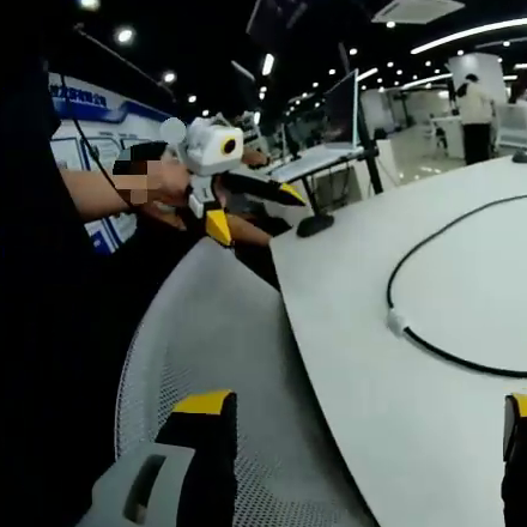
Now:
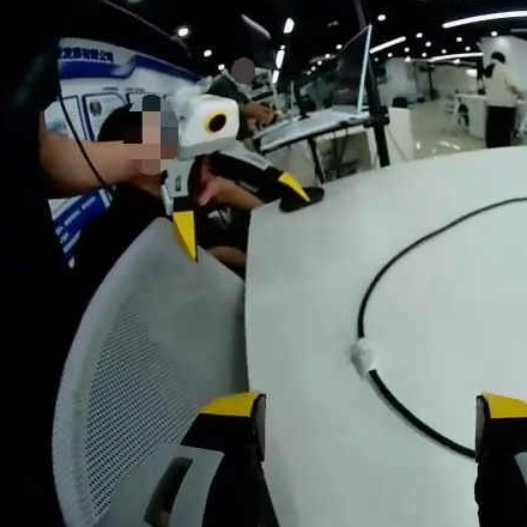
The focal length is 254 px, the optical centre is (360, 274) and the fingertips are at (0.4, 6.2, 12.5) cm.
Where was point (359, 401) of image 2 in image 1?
[399, 352]
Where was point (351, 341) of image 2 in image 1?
[385, 313]
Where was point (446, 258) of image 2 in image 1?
[446, 251]
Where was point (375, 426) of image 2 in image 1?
[417, 367]
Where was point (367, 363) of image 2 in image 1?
[400, 324]
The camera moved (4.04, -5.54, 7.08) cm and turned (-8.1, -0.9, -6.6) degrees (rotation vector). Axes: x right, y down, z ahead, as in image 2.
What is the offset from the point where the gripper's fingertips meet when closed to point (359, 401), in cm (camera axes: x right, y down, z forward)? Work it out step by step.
Match in image 1: (399, 352)
Lens distortion: too large to triangulate
Depth ≈ 20.0 cm
Right of the camera ≈ -0.1 cm
Down from the camera ≈ 11.0 cm
Offset = (right, down, depth) - fingertips = (-0.1, 11.0, 20.0) - (0.4, 6.2, 12.5) = (-0.5, 4.8, 7.5) cm
Between the fingers? no
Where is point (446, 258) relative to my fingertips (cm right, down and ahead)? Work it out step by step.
Match in image 1: (446, 251)
Lens distortion: small
Corrected for the turn = (446, 251) rotated by (8.1, 0.9, 6.6) degrees = (457, 225)
Parallax in y = 225 - 258 = -33 px
Pixels from centre = 225 - 274 = -49 px
Depth = (focal length * move down - pixels from centre * move ahead) / parallax = (254 * (-5.54) - (-49) * 7.08) / (-33) = (-1407.16 - (-346.92)) / (-33) = -1060.24 / (-33) = 32.1 cm
Right of the camera ≈ 11.3 cm
Down from the camera ≈ -2.2 cm
Offset = (right, down, depth) - fingertips = (11.3, -2.2, 32.1) - (0.4, 6.2, 12.5) = (10.9, -8.4, 19.6) cm
Between the fingers? no
